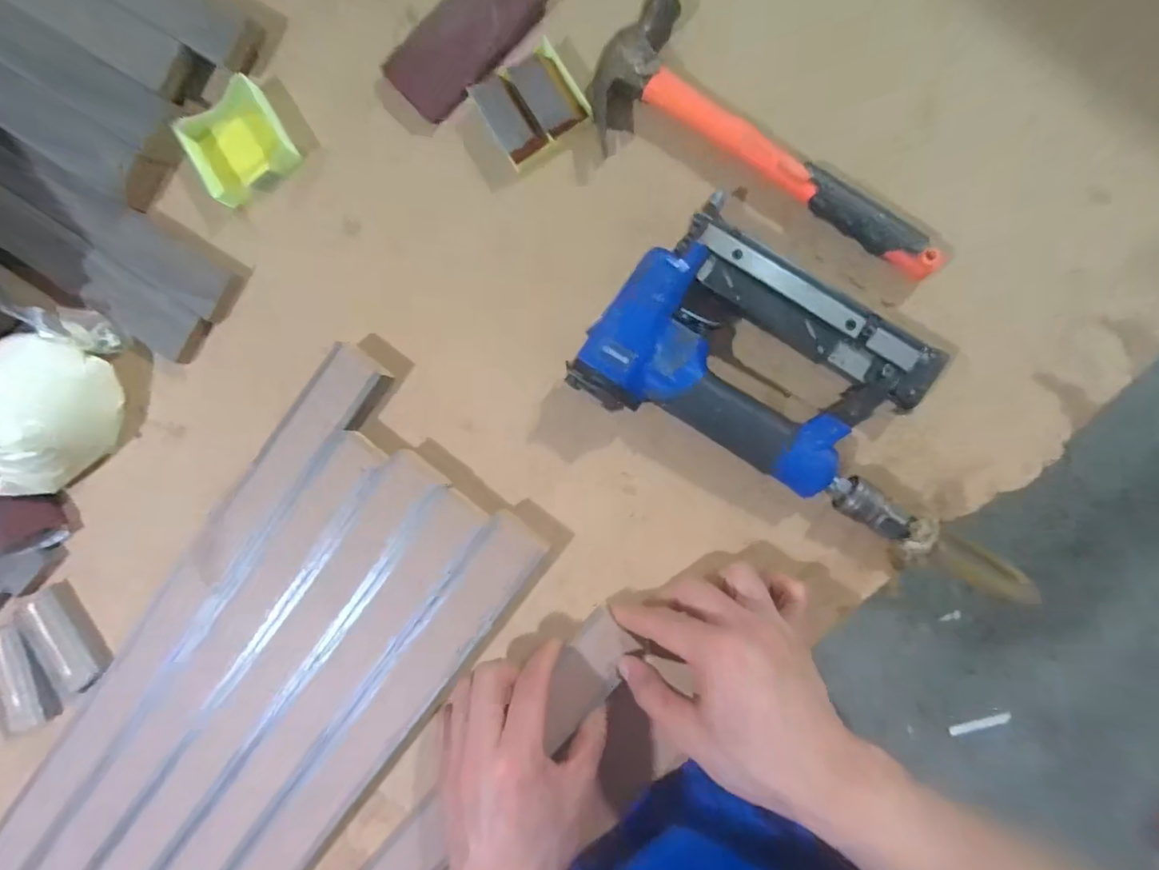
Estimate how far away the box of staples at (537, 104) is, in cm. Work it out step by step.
Edge pixels: (491, 133), (573, 78)
Real size ≈ 6.7 cm
Apparent size = √((573 − 491)² + (133 − 78)²) = 99 px
Focal length ≈ 540 px
Depth = focal length × real size ÷ apparent size = 540 × 6.7 ÷ 99 = 36.5 cm
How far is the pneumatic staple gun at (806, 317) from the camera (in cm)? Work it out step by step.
Edge pixels: (590, 328), (936, 537)
Real size ≈ 25.6 cm
Apparent size = √((936 − 590)² + (537 − 328)²) = 404 px
Depth = focal length × real size ÷ apparent size = 540 × 25.6 ÷ 404 = 34.2 cm
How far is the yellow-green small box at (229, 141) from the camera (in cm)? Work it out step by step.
Edge pixels: (231, 76), (294, 169)
Real size ≈ 8.2 cm
Apparent size = √((294 − 231)² + (169 − 76)²) = 112 px
Depth = focal length × real size ÷ apparent size = 540 × 8.2 ÷ 112 = 39.5 cm
